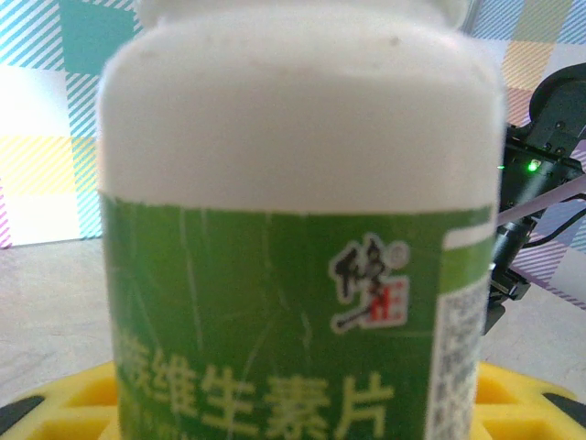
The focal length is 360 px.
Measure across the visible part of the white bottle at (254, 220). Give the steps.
Real size: about 5.6 cm
Edge pixels: (103, 220), (494, 220)
Size in the image = 494 - 103 = 391 px
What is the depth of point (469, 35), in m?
0.824
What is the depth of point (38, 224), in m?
0.540
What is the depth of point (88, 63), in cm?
49.2
